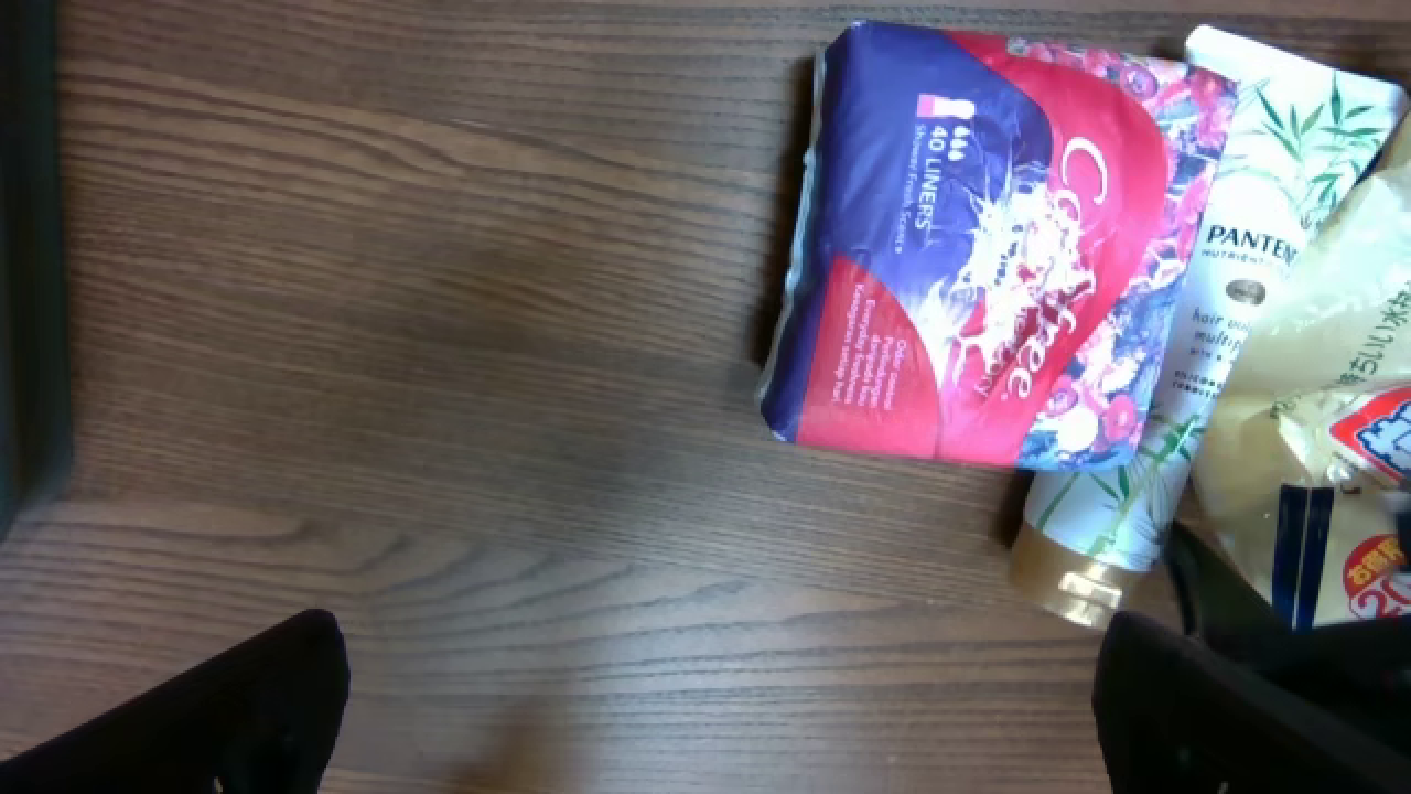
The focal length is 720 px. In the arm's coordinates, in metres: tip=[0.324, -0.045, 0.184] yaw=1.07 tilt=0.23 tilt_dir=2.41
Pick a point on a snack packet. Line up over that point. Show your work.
Snack packet: at (1306, 455)
Going straight down, the gripper lands at: (680, 371)
Error right in the image ≈ 0.243 m
Error up in the image ≈ -0.029 m
Image right, in the arm's axes = (cos(yaw), sin(yaw)) = (cos(1.07), sin(1.07)) = (0.480, 0.877)
Image up, in the arm's axes = (-sin(yaw), cos(yaw)) = (-0.877, 0.480)
Move = error right × image right + error up × image up = 0.243 × (0.480, 0.877) + (-0.029) × (-0.877, 0.480) = (0.142, 0.199) m
Goal = tip + move = (0.324, -0.045) + (0.142, 0.199) = (0.466, 0.154) m
Distance to move = √(0.142² + 0.199²) = 0.244 m
Already lined up (within 0.02 m)? 0.244 ≥ 0.02, so no
